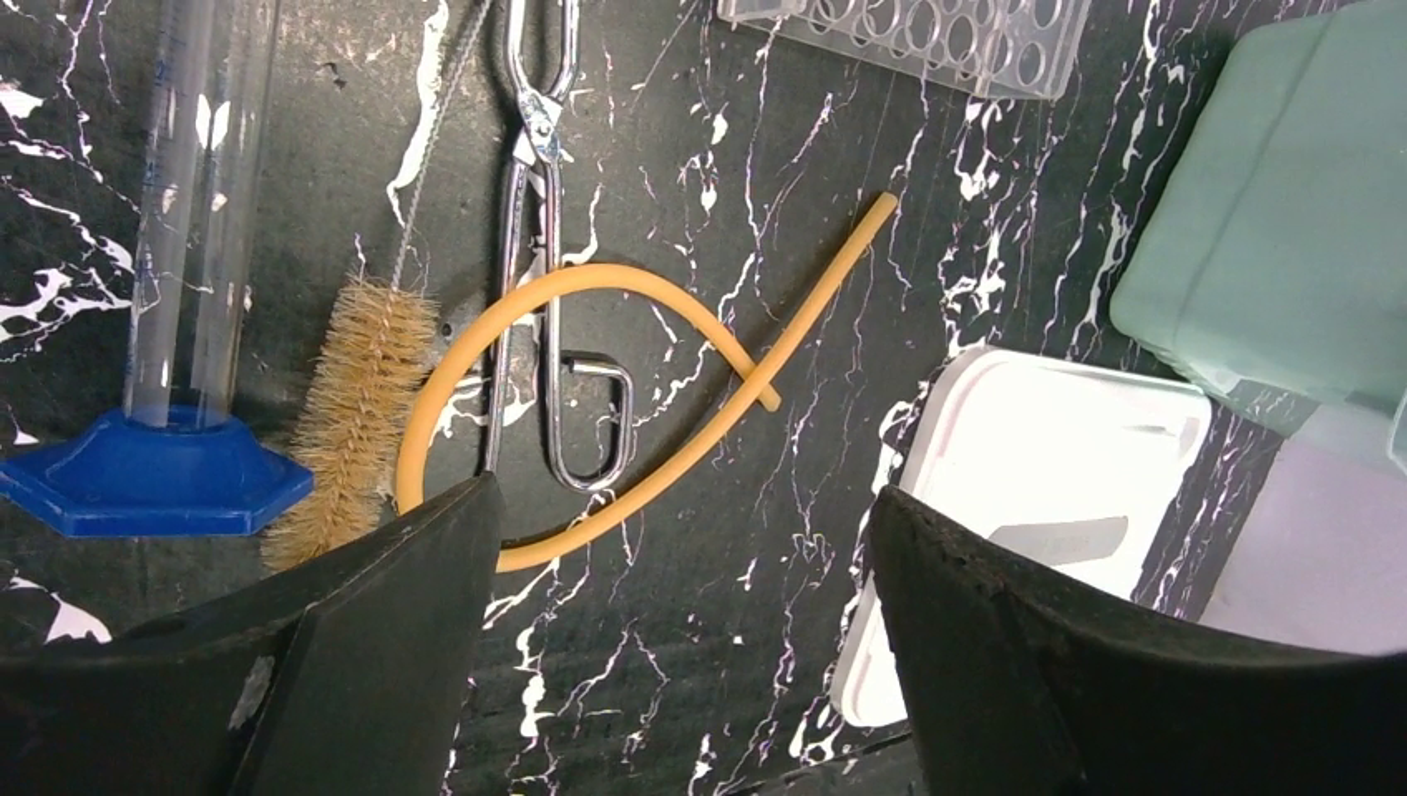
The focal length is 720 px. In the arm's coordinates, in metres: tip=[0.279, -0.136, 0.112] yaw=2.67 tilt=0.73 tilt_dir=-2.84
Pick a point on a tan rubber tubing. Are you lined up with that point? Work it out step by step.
Tan rubber tubing: at (583, 277)
Spot straight below the gripper: (516, 363)
Offset right in the image ≈ 0.017 m
Offset up in the image ≈ 0.028 m
Image right, in the arm's axes = (cos(yaw), sin(yaw)) = (cos(2.67), sin(2.67)) = (-0.891, 0.454)
Image up, in the arm's axes = (-sin(yaw), cos(yaw)) = (-0.454, -0.891)
Move = offset right * image right + offset up * image up = 0.017 * (-0.891, 0.454) + 0.028 * (-0.454, -0.891) = (-0.028, -0.017) m
New position = tip + move = (0.279, -0.136) + (-0.028, -0.017) = (0.251, -0.153) m
Length of the move = sqrt((-0.028)^2 + (-0.017)^2) = 0.033 m
Lined up (within 0.02 m)? 0.033 >= 0.02, so no
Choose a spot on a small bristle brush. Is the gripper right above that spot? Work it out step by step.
Small bristle brush: at (379, 340)
Spot straight below the gripper: (516, 363)
Offset right in the image ≈ -0.041 m
Offset up in the image ≈ 0.018 m
Image right, in the arm's axes = (cos(yaw), sin(yaw)) = (cos(2.67), sin(2.67)) = (-0.891, 0.454)
Image up, in the arm's axes = (-sin(yaw), cos(yaw)) = (-0.454, -0.891)
Move = offset right * image right + offset up * image up = -0.041 * (-0.891, 0.454) + 0.018 * (-0.454, -0.891) = (0.028, -0.035) m
New position = tip + move = (0.279, -0.136) + (0.028, -0.035) = (0.307, -0.171) m
Length of the move = sqrt(0.028^2 + (-0.035)^2) = 0.045 m
Lined up (within 0.02 m)? 0.045 >= 0.02, so no
